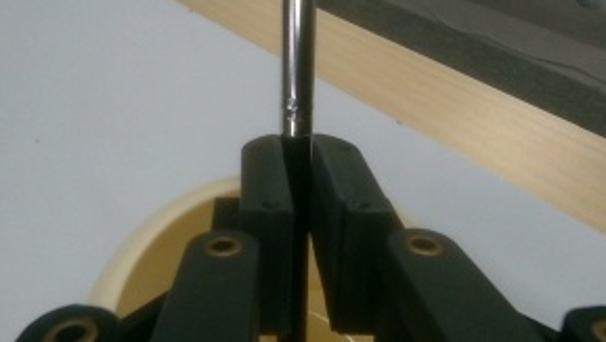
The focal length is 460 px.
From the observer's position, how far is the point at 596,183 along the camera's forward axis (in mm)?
301

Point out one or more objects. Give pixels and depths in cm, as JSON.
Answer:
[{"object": "brush", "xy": [296, 26], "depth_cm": 8.9}]

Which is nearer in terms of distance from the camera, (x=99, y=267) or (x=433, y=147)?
(x=99, y=267)

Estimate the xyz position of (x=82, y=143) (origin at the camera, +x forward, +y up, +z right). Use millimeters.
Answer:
(272, 17, -138)

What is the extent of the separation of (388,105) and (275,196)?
27.4 centimetres

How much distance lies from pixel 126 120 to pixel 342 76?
164 mm

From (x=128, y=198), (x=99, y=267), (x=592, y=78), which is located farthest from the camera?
(x=592, y=78)

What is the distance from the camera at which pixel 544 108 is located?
1373 mm

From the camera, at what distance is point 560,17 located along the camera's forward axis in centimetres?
165.3

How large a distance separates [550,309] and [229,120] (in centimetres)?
19.8

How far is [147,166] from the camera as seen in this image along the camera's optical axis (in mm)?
263

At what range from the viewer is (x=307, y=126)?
9.2 cm

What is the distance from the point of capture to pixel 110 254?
227mm

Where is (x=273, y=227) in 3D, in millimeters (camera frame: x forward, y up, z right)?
(67, -8, -4)

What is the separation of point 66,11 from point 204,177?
223 millimetres

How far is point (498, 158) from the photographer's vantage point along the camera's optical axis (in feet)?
1.010

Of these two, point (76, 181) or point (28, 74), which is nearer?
point (76, 181)

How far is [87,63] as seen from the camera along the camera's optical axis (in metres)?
0.319
